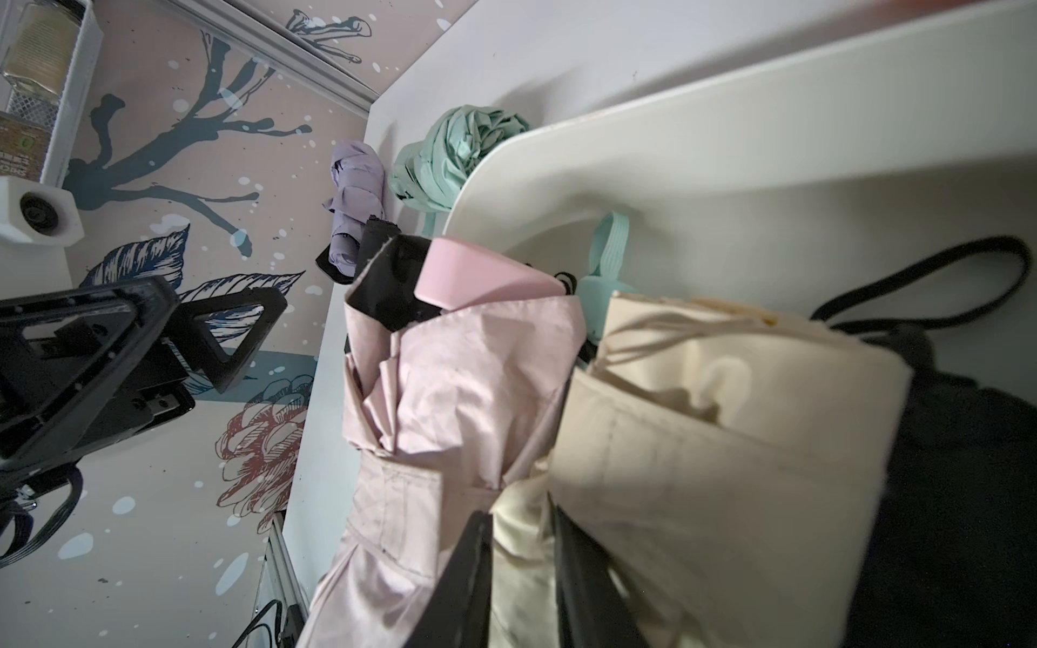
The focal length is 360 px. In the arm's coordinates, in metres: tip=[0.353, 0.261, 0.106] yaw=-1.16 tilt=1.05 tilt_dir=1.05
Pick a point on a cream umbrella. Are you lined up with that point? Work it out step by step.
Cream umbrella: pixel (701, 426)
Spot straight below the gripper: (525, 527)
Error right in the picture ≈ 0.050 m
Error up in the picture ≈ 0.023 m
Picture right, in the arm's axes = (cos(yaw), sin(yaw)) = (cos(-1.16), sin(-1.16)) = (0.399, -0.917)
Picture up, in the arm's axes = (-sin(yaw), cos(yaw)) = (0.917, 0.399)
Move = error right * picture right + error up * picture up = 0.050 * (0.399, -0.917) + 0.023 * (0.917, 0.399) = (0.041, -0.037) m
New position = tip + move = (0.353, 0.261) + (0.041, -0.037) = (0.394, 0.224) m
Length of the move = sqrt(0.041^2 + (-0.037)^2) = 0.055 m
Lined up (within 0.02 m)? 0.055 >= 0.02, so no
